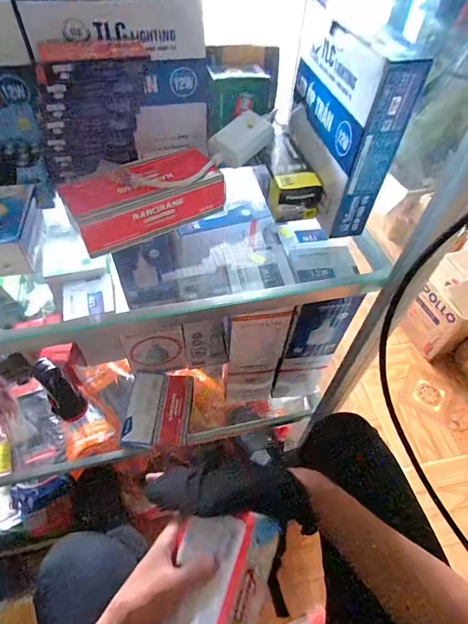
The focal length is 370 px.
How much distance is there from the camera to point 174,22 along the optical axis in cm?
40.4

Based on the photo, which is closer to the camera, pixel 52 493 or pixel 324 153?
pixel 324 153

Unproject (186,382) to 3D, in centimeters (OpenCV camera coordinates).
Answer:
(-8.6, 12.7, 66.9)

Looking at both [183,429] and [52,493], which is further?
[52,493]

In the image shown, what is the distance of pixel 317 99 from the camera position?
16.37 inches

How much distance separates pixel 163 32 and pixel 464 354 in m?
1.217

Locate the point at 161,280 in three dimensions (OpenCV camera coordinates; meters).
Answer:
(-0.115, -0.050, 0.587)

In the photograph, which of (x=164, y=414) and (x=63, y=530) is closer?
(x=164, y=414)

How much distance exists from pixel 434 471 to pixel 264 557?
0.917 m

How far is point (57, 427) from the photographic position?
86.4cm

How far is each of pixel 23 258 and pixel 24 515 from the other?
66.6cm

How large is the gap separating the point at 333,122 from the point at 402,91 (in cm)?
8.4

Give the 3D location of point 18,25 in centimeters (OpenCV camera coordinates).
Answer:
(-21.6, -28.8, 37.2)

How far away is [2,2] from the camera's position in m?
0.359

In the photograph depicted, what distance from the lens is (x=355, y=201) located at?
398 millimetres

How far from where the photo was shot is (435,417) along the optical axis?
115.9 cm

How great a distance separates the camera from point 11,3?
1.183 ft

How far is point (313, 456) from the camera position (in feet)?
1.930

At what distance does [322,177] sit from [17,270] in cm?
34.6

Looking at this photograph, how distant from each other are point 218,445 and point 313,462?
16.1 centimetres

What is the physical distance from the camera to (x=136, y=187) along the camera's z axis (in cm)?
38.9

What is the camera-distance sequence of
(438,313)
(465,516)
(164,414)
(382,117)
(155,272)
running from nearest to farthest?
(382,117) < (155,272) < (164,414) < (465,516) < (438,313)

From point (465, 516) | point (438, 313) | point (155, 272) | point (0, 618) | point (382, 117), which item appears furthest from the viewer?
point (438, 313)
